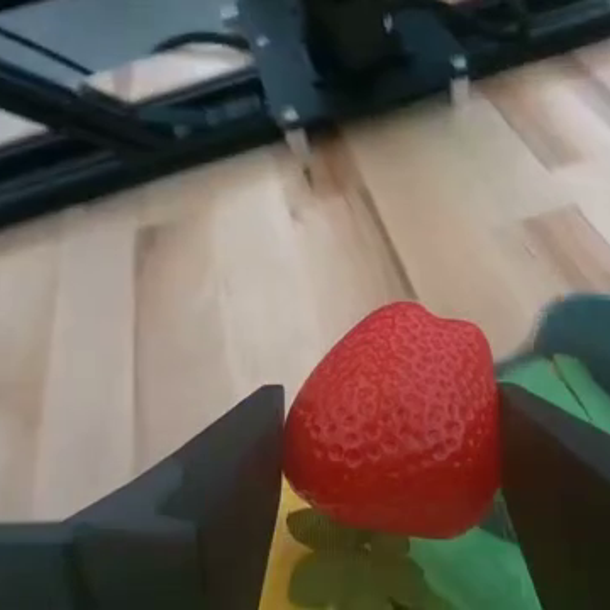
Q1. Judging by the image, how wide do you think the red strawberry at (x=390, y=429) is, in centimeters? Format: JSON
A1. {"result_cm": 3.7}

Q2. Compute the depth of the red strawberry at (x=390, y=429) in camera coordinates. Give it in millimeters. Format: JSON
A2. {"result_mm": 91}

